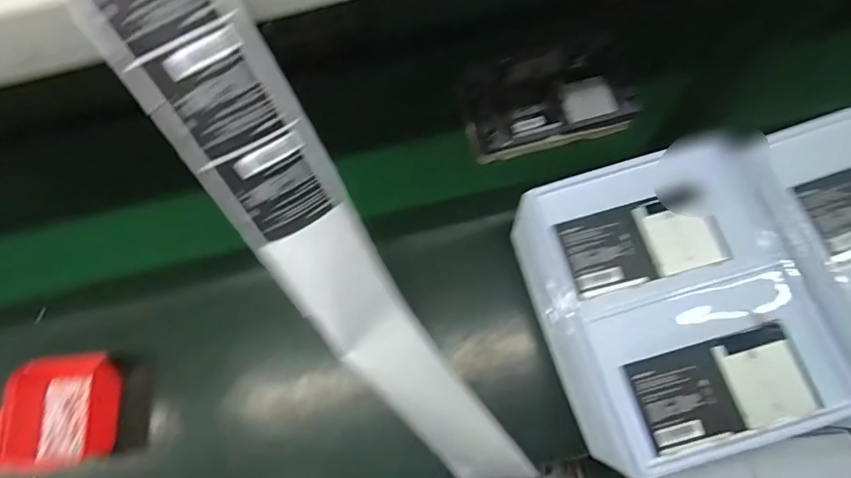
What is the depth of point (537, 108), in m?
0.730
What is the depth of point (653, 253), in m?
0.513
